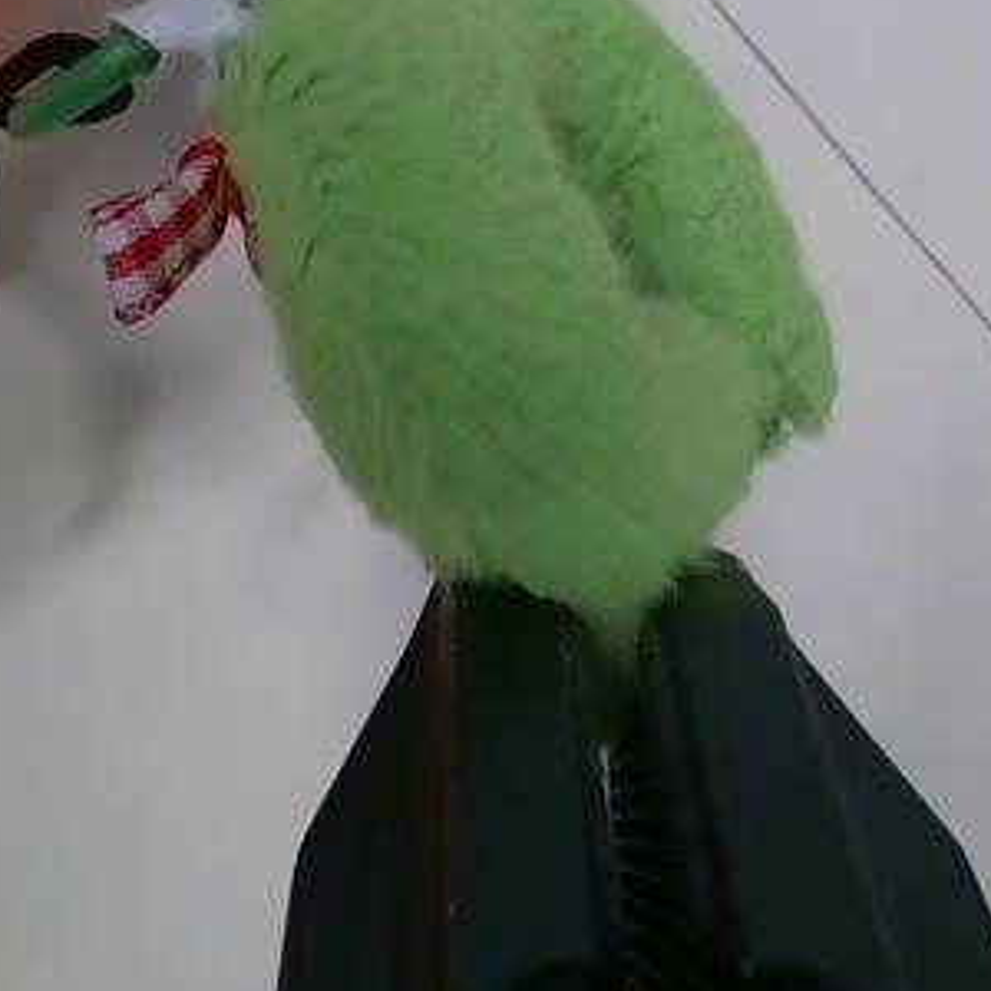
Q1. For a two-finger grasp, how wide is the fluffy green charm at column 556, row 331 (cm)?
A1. Roughly 4.8 cm.

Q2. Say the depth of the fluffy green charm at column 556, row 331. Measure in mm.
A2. It's about 79 mm away.

